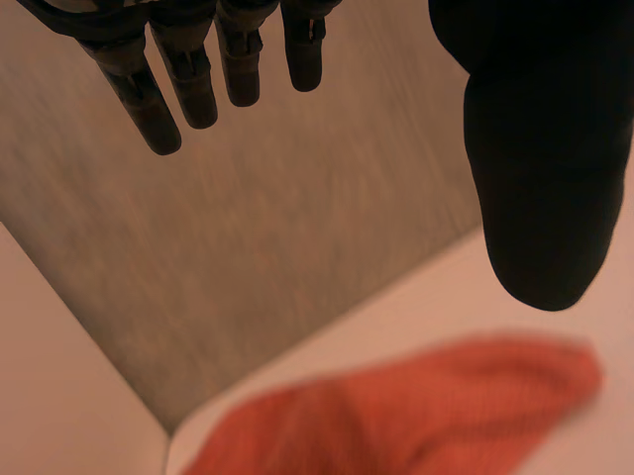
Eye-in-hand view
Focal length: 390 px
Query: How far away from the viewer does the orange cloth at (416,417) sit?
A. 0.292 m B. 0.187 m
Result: A. 0.292 m
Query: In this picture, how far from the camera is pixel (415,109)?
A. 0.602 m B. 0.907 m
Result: A. 0.602 m
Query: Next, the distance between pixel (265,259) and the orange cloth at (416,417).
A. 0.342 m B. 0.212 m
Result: A. 0.342 m
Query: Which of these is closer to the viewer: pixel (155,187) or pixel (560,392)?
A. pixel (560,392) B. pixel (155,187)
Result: A. pixel (560,392)
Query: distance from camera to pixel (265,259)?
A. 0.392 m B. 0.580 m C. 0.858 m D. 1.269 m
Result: B. 0.580 m
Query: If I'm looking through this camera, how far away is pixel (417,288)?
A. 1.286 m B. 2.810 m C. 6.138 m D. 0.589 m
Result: D. 0.589 m
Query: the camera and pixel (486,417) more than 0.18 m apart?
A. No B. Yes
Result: B. Yes
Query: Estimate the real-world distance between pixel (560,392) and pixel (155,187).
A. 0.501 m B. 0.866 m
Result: A. 0.501 m
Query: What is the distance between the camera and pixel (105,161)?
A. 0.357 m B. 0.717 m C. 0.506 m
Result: C. 0.506 m
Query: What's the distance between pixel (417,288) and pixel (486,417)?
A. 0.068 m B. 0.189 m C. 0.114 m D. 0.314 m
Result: D. 0.314 m
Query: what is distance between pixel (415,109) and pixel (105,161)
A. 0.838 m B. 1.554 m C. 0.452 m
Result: C. 0.452 m
